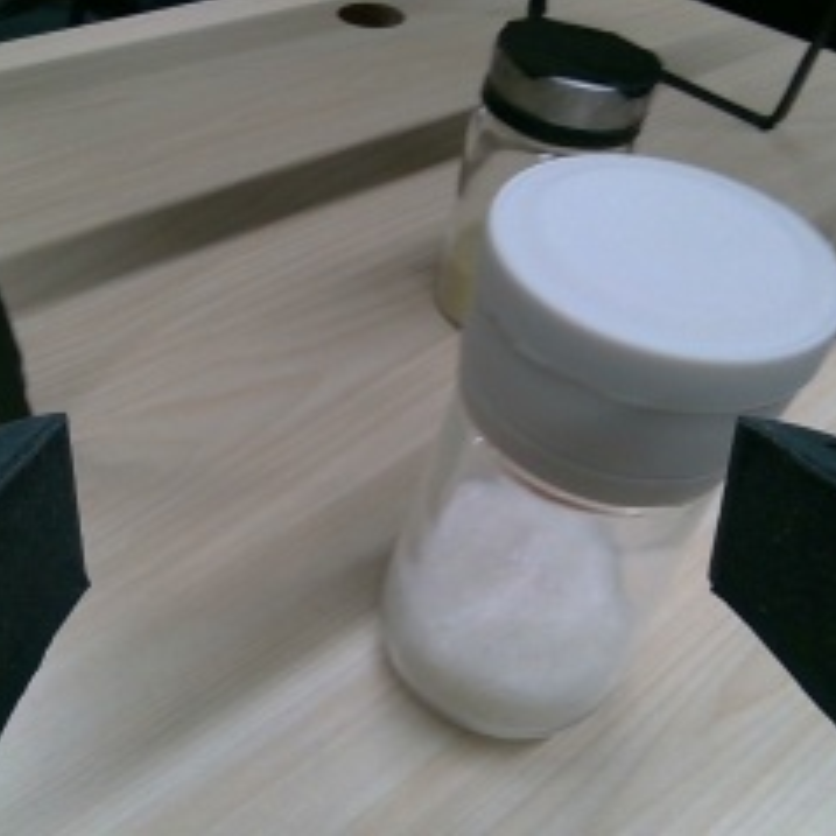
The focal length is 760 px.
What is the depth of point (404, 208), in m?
0.376
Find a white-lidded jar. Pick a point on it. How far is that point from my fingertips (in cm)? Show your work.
Where the fingertips would meet: at (397, 467), depth ~ 11.4 cm
White-lidded jar: at (659, 313), depth ~ 11.1 cm
Forward = object depth - fingertip depth = 11.1 - 11.4 = -0.3 cm
Right of the fingertips ~ 3.8 cm
Down from the fingertips ~ -2.3 cm
Total distance = sqrt(forward**2 + right**2 + down**2) = sqrt((-0.3)**2 + 3.8**2 + (-2.3)**2) = 4.5 cm
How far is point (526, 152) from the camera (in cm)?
25.1
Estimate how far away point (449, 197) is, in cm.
38.5
